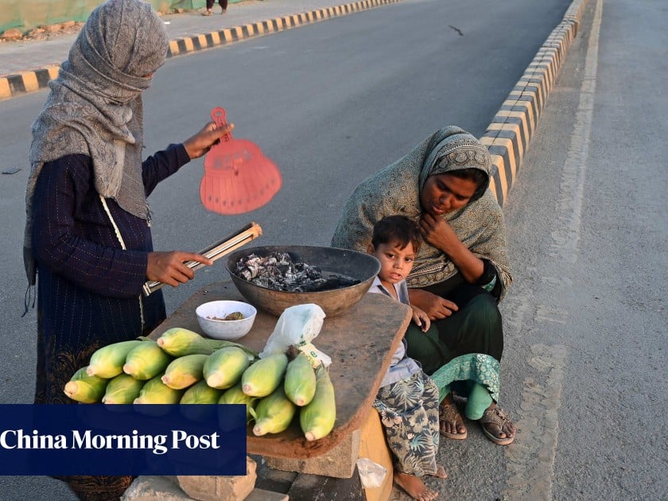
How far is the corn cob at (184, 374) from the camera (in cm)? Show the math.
Endpoints: (162, 381), (208, 356)
Real size ≈ 12.7 cm
Size in pixels = √((208 − 162)² + (381 − 356)²) = 52 px
Focal length ≈ 760 px
Distance = focal length × real size ÷ size in pixels = 760 × 12.7 ÷ 52 = 185.6 cm
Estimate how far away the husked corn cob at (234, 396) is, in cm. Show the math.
Endpoints: (218, 398), (256, 401)
Real size ≈ 8.9 cm
Size in pixels = √((256 − 218)² + (401 − 398)²) = 38 px
Distance = focal length × real size ÷ size in pixels = 760 × 8.9 ÷ 38 = 178.0 cm
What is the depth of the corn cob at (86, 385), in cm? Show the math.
Endpoints: (66, 383), (100, 401)
Real size ≈ 9.6 cm
Size in pixels = √((100 − 66)² + (401 − 383)²) = 38 px
Distance = focal length × real size ÷ size in pixels = 760 × 9.6 ÷ 38 = 192.0 cm
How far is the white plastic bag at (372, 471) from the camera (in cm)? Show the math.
Endpoints: (358, 470), (387, 470)
Real size ≈ 9.4 cm
Size in pixels = 387 − 358 = 29 px
Distance = focal length × real size ÷ size in pixels = 760 × 9.4 ÷ 29 = 246.3 cm
